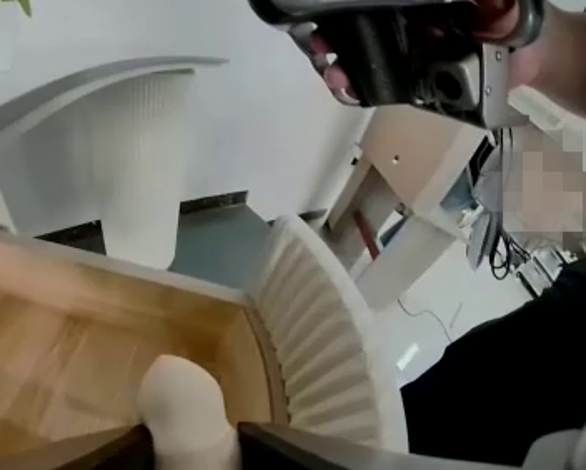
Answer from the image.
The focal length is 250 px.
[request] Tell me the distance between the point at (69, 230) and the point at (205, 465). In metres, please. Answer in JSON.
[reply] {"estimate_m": 1.237}
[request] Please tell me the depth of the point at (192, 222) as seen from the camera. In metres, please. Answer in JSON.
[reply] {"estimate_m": 1.284}
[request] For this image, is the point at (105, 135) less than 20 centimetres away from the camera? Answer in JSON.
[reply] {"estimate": false}
